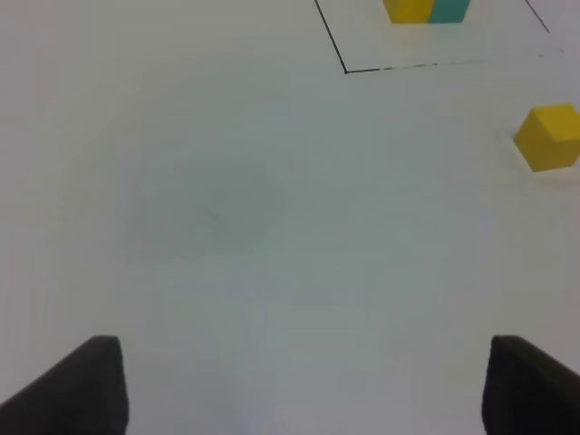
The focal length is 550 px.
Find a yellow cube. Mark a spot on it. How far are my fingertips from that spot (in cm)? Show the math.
Where the fingertips would meet: at (310, 355), depth ≈ 12.4 cm
Yellow cube: at (551, 137), depth ≈ 43.7 cm
Forward = object depth - fingertip depth = 43.7 - 12.4 = 31.3 cm
Right of the fingertips ≈ 19.8 cm
Down from the fingertips ≈ -9.6 cm
Total distance = √(forward² + right² + down²) = √(31.3² + 19.8² + (-9.6)²) = 38.3 cm
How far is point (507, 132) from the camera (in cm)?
48.7
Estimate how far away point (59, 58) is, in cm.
48.8
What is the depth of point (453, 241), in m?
0.414
